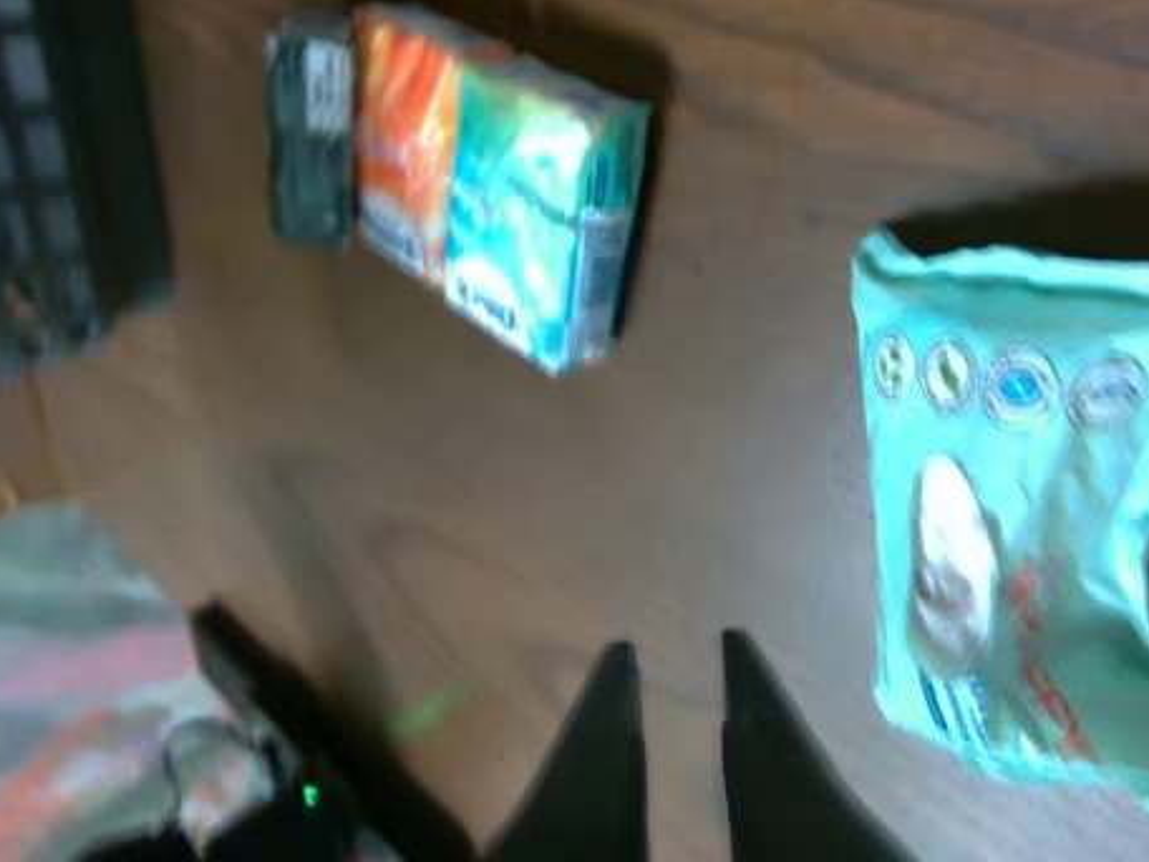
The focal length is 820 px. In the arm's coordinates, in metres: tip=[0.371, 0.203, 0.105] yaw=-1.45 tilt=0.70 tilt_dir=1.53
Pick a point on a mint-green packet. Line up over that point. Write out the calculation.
Mint-green packet: at (1059, 366)
Where the gripper would land: (934, 485)
Error right in the image ~ 0.018 m
Error up in the image ~ 0.027 m
Image right, in the arm's axes = (cos(yaw), sin(yaw)) = (cos(-1.45), sin(-1.45)) = (0.121, -0.993)
Image up, in the arm's axes = (-sin(yaw), cos(yaw)) = (0.993, 0.121)
Move = error right * image right + error up * image up = 0.018 * (0.121, -0.993) + 0.027 * (0.993, 0.121) = (0.029, -0.015) m
Target = tip + move = (0.371, 0.203) + (0.029, -0.015) = (0.400, 0.188) m
Length of the move = sqrt(0.029**2 + (-0.015)**2) = 0.033 m
Already lined up (within 0.02 m)? 0.033 >= 0.02, so no
